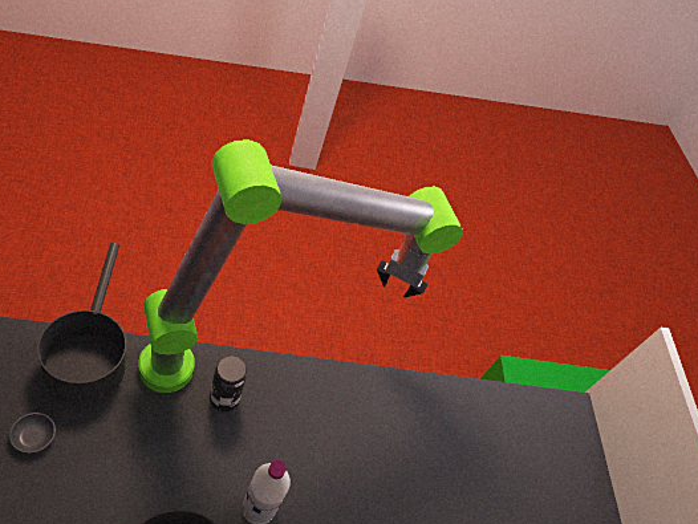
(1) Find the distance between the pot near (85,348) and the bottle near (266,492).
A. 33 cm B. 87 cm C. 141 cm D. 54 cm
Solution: D.
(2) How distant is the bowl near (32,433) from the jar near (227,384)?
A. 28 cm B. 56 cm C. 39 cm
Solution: C.
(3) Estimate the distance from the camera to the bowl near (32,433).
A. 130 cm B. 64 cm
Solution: A.
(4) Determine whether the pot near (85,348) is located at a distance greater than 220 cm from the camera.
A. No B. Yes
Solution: A.
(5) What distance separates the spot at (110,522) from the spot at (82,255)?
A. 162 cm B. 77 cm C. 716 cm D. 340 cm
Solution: A.
